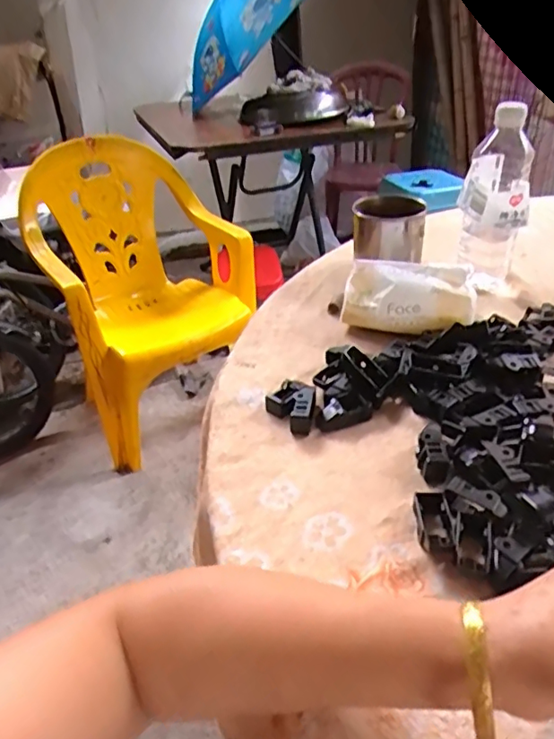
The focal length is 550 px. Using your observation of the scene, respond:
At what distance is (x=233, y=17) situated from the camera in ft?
6.423

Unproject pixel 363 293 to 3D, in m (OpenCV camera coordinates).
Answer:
(0.097, -0.085, 0.610)

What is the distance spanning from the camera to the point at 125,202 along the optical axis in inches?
66.30

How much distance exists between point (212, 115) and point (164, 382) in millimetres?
1072

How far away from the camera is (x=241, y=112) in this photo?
84.02 inches

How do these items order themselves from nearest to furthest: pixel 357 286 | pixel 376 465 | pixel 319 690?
pixel 319 690, pixel 376 465, pixel 357 286

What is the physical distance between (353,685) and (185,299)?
1.546 meters

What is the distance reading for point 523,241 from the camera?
79.5 cm

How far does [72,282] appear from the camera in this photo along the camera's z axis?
4.166 feet

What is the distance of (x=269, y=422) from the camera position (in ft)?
1.663

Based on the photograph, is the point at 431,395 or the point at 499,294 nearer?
the point at 431,395

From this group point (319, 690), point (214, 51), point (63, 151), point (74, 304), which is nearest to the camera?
point (319, 690)

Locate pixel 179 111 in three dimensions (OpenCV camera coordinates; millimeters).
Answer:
(-414, -1096, 2323)

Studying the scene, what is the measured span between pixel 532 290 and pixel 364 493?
0.405m

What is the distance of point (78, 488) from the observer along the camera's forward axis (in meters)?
1.485

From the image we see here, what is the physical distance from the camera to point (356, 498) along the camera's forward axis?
0.423 metres

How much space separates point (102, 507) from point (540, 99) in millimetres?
2503

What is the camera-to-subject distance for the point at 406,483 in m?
0.430

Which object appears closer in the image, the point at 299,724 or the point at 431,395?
the point at 299,724

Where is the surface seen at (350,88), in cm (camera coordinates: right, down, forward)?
(34.1, -129.7, 252.0)

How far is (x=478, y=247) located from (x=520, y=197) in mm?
83

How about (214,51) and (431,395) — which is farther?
(214,51)

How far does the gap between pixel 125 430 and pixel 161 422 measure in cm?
28.9
